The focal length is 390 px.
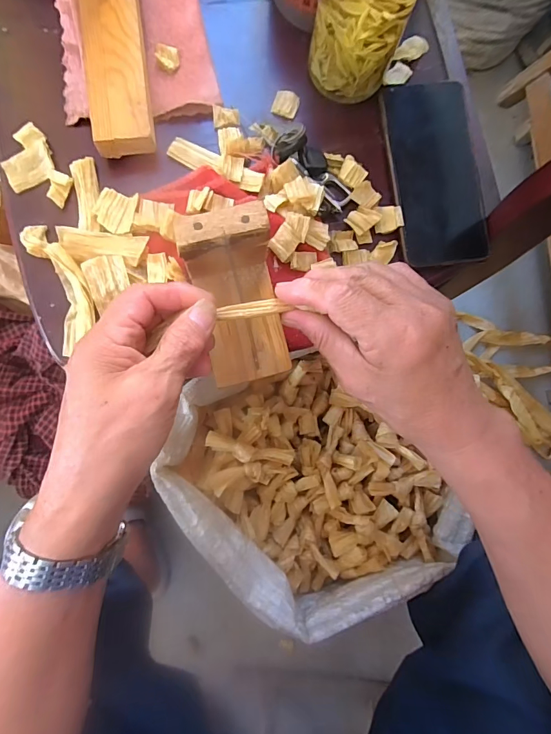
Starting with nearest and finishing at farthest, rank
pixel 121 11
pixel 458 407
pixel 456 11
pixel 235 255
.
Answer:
1. pixel 458 407
2. pixel 235 255
3. pixel 121 11
4. pixel 456 11

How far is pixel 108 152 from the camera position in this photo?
1.046 feet

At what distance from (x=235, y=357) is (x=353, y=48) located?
0.831 feet

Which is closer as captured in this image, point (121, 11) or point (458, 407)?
point (458, 407)

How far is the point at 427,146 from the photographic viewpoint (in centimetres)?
34.7

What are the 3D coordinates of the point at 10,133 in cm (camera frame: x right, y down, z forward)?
(-21.8, -19.2, 32.3)

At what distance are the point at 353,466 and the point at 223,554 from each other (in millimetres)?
148

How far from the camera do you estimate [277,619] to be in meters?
0.34

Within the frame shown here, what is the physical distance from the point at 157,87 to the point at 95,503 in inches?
13.36

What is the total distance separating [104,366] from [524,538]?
260mm

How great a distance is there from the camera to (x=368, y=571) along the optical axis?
1.280 ft

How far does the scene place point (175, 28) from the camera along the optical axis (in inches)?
13.57

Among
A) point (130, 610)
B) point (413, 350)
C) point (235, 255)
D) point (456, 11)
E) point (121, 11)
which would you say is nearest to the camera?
point (413, 350)

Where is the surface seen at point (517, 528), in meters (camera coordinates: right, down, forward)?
(0.143, 0.096, 0.233)

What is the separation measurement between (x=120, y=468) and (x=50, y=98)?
33.0 centimetres

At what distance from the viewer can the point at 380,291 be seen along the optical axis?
0.22 m

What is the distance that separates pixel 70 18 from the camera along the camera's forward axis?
33.8 cm

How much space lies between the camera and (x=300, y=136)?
317 mm

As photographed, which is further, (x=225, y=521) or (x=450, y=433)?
(x=225, y=521)

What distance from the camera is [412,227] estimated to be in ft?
1.09

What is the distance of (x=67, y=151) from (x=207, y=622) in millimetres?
768

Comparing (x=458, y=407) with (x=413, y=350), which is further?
(x=458, y=407)

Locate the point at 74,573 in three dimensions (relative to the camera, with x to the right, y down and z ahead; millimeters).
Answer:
(-108, 111, 211)
